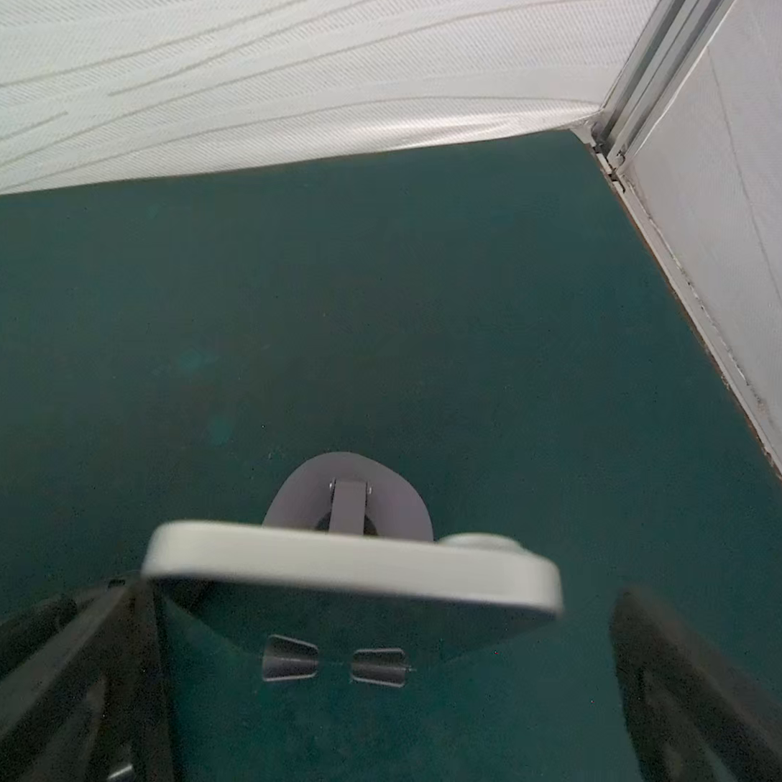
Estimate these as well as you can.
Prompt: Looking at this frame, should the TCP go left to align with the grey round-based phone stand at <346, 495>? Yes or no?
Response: Yes.

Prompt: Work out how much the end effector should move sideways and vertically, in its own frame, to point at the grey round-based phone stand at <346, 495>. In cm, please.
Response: 1.3 centimeters to the left and 8.3 centimeters down.

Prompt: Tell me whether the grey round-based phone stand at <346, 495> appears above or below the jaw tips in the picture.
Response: Above.

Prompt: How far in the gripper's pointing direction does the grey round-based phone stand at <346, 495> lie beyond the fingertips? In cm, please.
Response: 11.6 centimeters.

